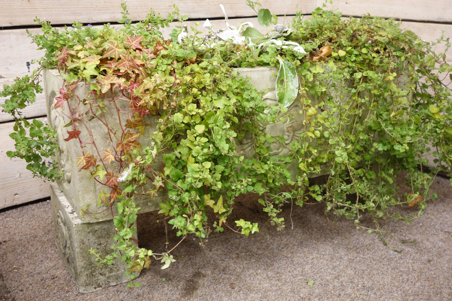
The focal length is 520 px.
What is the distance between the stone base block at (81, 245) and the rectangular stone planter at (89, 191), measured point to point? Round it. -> 4 in
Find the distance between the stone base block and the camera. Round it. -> 38 in
